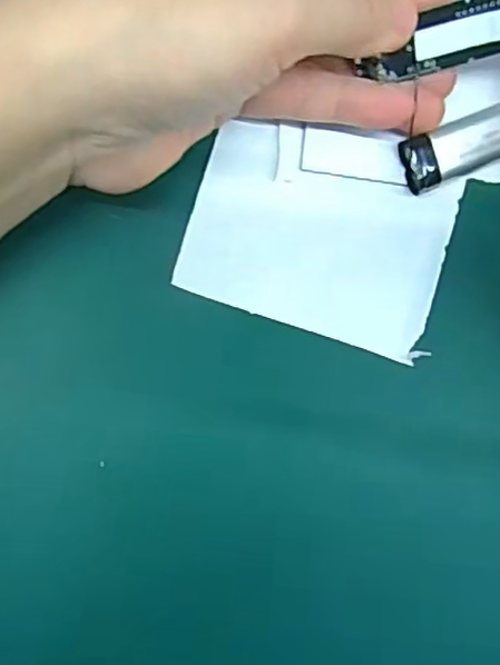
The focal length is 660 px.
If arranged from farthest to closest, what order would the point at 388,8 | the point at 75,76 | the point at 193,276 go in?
1. the point at 193,276
2. the point at 388,8
3. the point at 75,76

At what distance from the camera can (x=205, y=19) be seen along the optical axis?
0.141m

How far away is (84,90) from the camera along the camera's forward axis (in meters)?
0.141

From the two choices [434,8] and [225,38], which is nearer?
[225,38]

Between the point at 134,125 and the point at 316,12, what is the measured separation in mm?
50

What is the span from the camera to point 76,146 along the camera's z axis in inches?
6.16

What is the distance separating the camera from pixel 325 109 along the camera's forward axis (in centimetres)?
19.5

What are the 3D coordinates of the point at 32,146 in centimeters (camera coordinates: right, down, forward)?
(-4.8, -4.1, 14.9)

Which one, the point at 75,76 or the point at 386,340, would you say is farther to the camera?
the point at 386,340

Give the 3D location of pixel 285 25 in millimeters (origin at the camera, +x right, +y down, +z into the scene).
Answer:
(8, -69, 149)

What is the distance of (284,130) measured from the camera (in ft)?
0.687

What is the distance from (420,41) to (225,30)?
76 millimetres

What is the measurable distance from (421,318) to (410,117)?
2.40 inches

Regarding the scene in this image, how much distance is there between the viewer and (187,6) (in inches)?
5.48

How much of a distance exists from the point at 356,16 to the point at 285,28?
0.028 meters

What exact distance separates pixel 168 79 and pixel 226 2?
0.020 m

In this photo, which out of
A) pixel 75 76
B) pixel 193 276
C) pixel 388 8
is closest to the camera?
pixel 75 76

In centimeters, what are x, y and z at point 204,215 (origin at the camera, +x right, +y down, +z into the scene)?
(-1.4, -3.6, 20.5)

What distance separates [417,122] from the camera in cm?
20.0

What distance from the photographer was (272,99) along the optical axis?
195 mm

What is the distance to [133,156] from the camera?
0.170m

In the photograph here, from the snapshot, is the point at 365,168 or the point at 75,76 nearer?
the point at 75,76

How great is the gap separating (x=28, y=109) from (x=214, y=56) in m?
0.041
